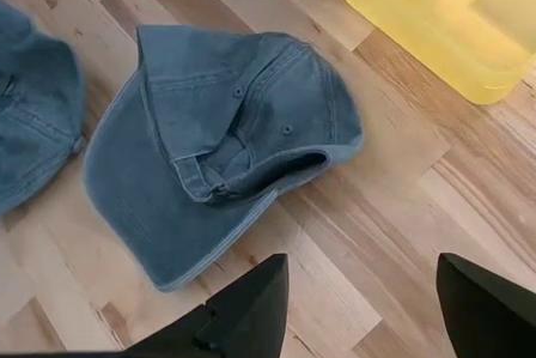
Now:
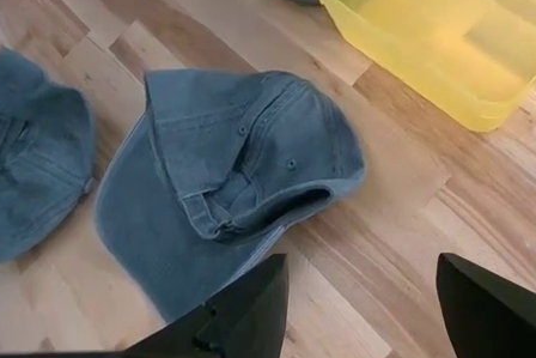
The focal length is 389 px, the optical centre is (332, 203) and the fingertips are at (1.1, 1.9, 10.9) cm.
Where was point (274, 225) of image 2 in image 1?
[267, 189]
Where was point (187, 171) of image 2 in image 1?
[180, 133]
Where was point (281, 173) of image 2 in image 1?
[277, 137]
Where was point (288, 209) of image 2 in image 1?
[282, 174]
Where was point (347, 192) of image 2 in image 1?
[343, 158]
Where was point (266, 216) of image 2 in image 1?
[259, 180]
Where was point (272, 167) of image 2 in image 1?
[267, 131]
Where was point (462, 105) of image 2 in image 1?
[465, 76]
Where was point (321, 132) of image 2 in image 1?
[319, 97]
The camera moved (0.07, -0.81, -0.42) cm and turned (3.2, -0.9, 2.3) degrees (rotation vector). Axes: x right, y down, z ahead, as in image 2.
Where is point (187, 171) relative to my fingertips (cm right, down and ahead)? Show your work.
Match in image 1: (180, 133)
Lens distortion: small
Without the rotation = (180, 133) rotated by (-3.2, 0.9, -2.3) degrees = (186, 161)
Disparity in y = 161 − 171 = -10 px
Pixels from centre = 161 − 203 = -42 px
Depth = (focal length × move down − pixels from centre × move ahead) / disparity = (389 × (-0.81) − (-42) × (-0.42)) / (-10) = (-315.09 − 17.64) / (-10) = -332.73 / (-10) = 33.3 cm
Right of the camera = (x − centre x) × depth / focal length = (187 − 332) × 33.3 / 389 = -12.4 cm
Down from the camera = (y − centre y) × depth / focal length = (171 − 203) × 33.3 / 389 = -2.7 cm
From the fingertips = (right, down, depth) − fingertips = (-12.4, -2.7, 33.3) − (1.1, 1.9, 10.9) = (-13.5, -4.6, 22.4) cm
Between the fingers? no
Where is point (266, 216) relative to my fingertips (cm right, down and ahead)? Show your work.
Match in image 1: (259, 180)
Lens distortion: small
Without the rotation = (259, 180) rotated by (-3.2, 0.9, -2.3) degrees = (265, 205)
Disparity in y = 205 − 216 = -11 px
Pixels from centre = 205 − 203 = 2 px
Depth = (focal length × move down − pixels from centre × move ahead) / disparity = (389 × (-0.81) − 2 × (-0.42)) / (-11) = (-315.09 − (-0.84)) / (-11) = -314.25 / (-11) = 28.6 cm
Right of the camera = (x − centre x) × depth / focal length = (266 − 332) × 28.6 / 389 = -4.9 cm
Down from the camera = (y − centre y) × depth / focal length = (216 − 203) × 28.6 / 389 = 1.0 cm
From the fingertips = (right, down, depth) − fingertips = (-4.9, 1.0, 28.6) − (1.1, 1.9, 10.9) = (-6.0, -0.9, 17.7) cm
Between the fingers? no
